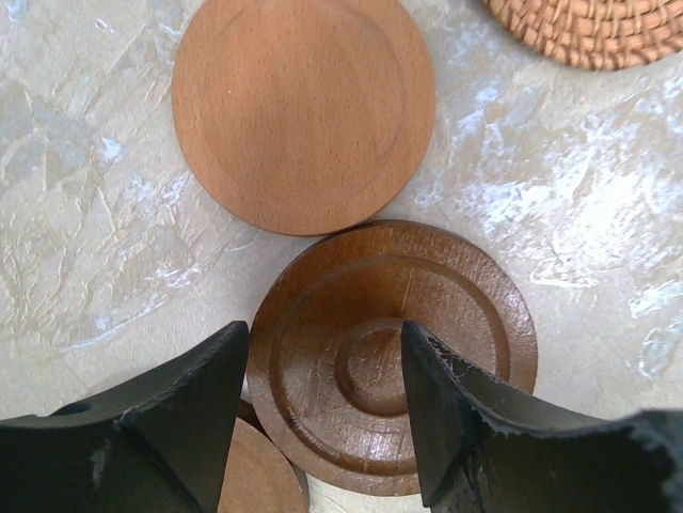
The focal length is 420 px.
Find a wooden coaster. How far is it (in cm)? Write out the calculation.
Location: (323, 368)
Opposite edges: (277, 444), (490, 257)
Span in the image = √((490 - 277)² + (444 - 257)²) = 283 px
Actual span ≈ 10.8 cm
Distance from the camera = focal length × actual span / span in the image = 420 × 10.8 / 283 = 16.0 cm
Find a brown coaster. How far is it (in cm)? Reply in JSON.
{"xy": [591, 34], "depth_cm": 13.6}
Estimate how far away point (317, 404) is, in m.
0.161
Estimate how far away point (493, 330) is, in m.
0.154
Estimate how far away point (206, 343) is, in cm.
11.8
